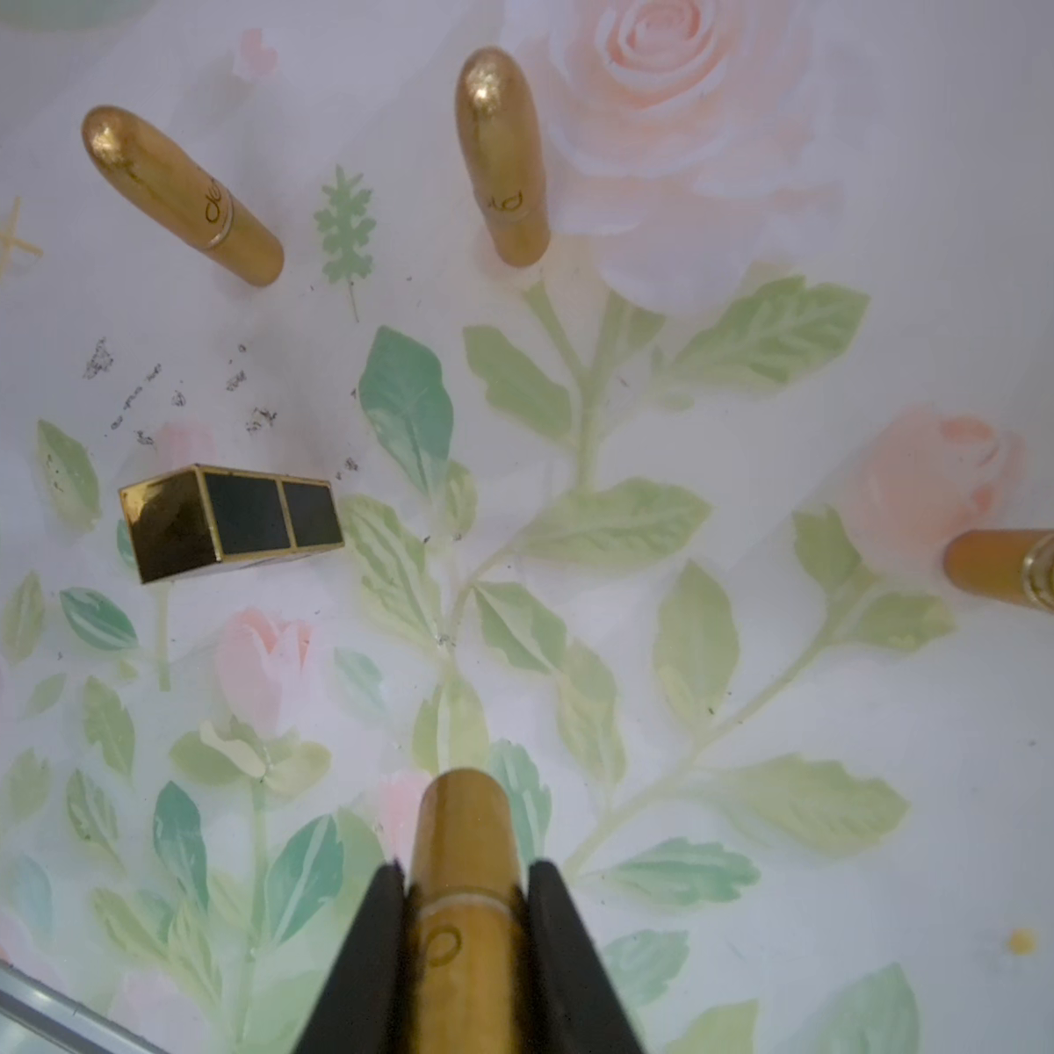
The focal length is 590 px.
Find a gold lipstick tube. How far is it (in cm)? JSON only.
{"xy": [136, 155], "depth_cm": 14.5}
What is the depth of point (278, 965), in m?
0.23
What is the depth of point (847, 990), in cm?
18.9
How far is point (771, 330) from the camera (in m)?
0.18
